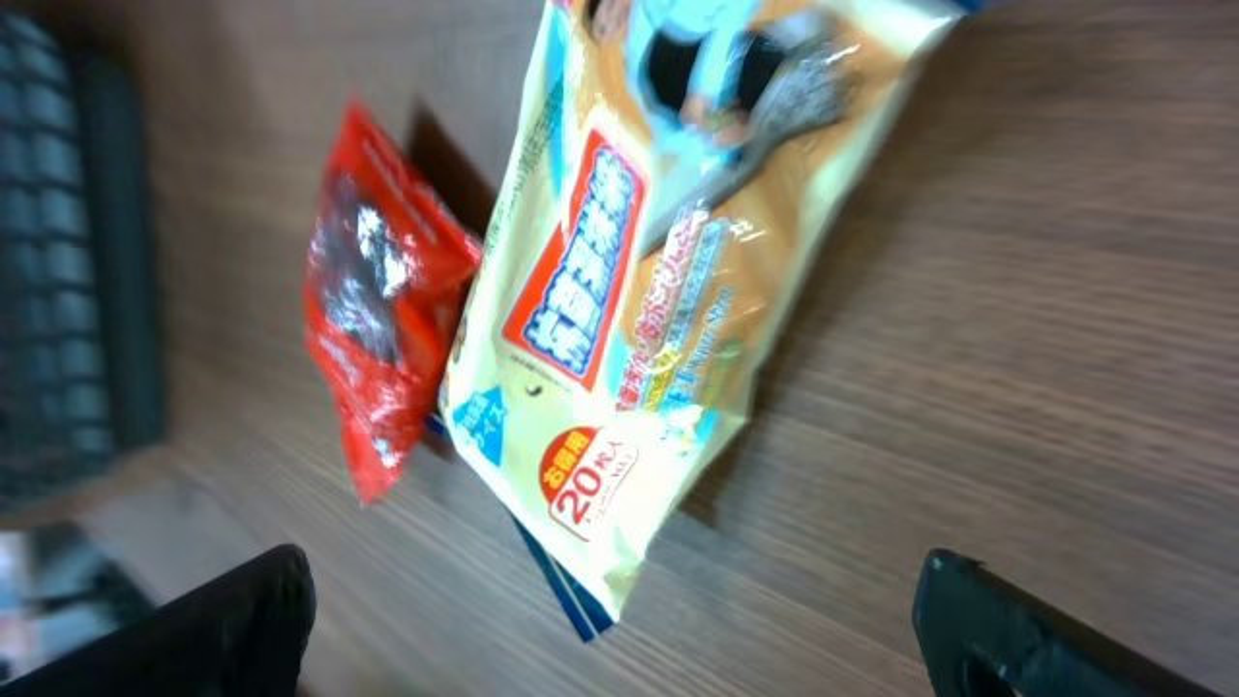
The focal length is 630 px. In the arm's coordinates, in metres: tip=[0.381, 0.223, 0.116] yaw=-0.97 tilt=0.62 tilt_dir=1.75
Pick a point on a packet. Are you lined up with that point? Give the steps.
Packet: pixel (711, 105)
Going straight down, the gripper lands at: (834, 396)
Gap right in the picture ≈ -0.021 m
Gap up in the picture ≈ 0.082 m
Picture right, in the arm's axes = (cos(yaw), sin(yaw)) = (cos(-0.97), sin(-0.97)) = (0.565, -0.825)
Picture up, in the arm's axes = (-sin(yaw), cos(yaw)) = (0.825, 0.565)
Move = gap right × picture right + gap up × picture up = -0.021 × (0.565, -0.825) + 0.082 × (0.825, 0.565) = (0.056, 0.064) m
New position = tip + move = (0.381, 0.223) + (0.056, 0.064) = (0.437, 0.287) m
Length of the move = √(0.056² + 0.064²) = 0.085 m
Lined up (within 0.02 m)? 0.085 ≥ 0.02, so no
